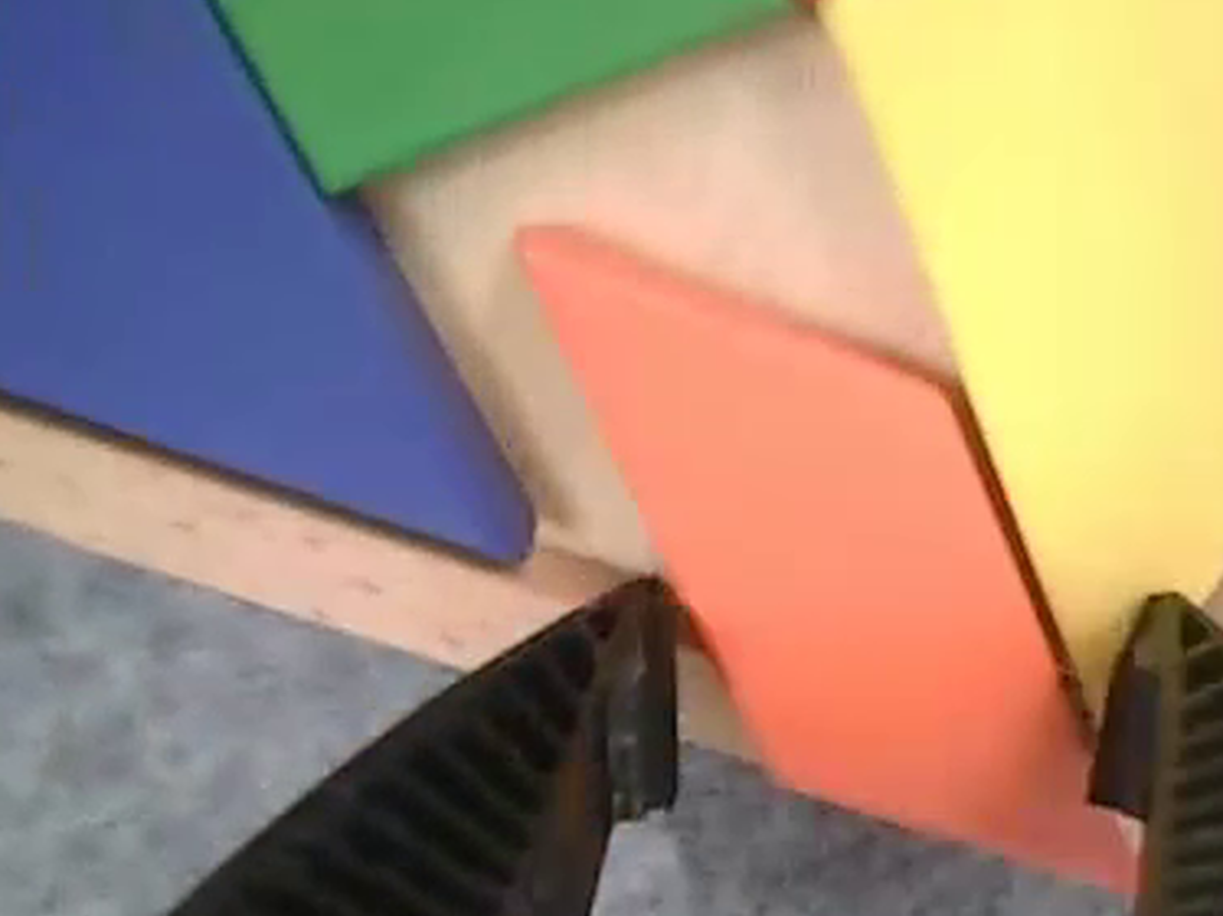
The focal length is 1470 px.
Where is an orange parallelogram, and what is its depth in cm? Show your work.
Location: (789, 495)
Endpoints: (693, 622), (996, 482)
Apparent size = √((996 − 693)² + (622 − 482)²) = 334 px
Actual size ≈ 3.0 cm
Depth = focal length × actual size / apparent size = 1470 × 3.0 / 334 = 13.2 cm
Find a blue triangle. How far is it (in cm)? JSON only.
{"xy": [152, 237], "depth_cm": 11.8}
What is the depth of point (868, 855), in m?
0.148
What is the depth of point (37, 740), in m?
0.141
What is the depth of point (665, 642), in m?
0.131
